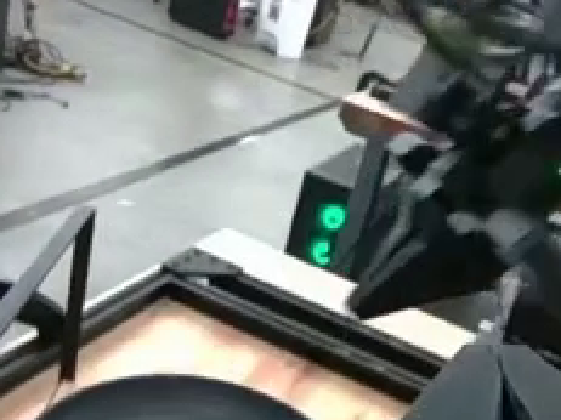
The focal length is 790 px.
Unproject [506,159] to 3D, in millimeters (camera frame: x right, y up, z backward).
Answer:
(118, 27, -398)

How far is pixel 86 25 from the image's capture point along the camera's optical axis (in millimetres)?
5289

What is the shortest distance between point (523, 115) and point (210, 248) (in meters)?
0.55

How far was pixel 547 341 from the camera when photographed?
0.63 meters

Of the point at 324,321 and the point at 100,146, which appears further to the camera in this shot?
the point at 100,146

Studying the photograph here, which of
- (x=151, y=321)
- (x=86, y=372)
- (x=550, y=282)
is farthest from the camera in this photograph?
(x=151, y=321)

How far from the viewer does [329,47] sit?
5.93 meters

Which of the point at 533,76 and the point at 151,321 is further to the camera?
the point at 151,321

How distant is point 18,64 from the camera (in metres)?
4.22

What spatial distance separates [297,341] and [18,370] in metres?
0.24

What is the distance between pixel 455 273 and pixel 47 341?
1.241 feet

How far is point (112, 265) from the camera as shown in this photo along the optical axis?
104.99 inches

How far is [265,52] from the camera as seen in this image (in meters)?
5.75

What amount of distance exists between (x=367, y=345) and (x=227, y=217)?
2428 mm

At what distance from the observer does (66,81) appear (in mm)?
4268

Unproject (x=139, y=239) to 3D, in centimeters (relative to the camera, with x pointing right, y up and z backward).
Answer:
(-47.0, -10.4, -286.4)

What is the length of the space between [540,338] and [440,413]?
0.60m

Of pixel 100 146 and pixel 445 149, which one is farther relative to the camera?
pixel 100 146

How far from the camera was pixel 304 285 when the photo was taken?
85.9 centimetres

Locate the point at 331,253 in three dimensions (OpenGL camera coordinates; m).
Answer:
(0.149, -0.123, -2.209)

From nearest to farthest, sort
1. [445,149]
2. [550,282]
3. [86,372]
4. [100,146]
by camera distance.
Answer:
[550,282], [445,149], [86,372], [100,146]

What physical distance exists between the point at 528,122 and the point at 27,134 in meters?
3.34

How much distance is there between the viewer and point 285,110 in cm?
464.8
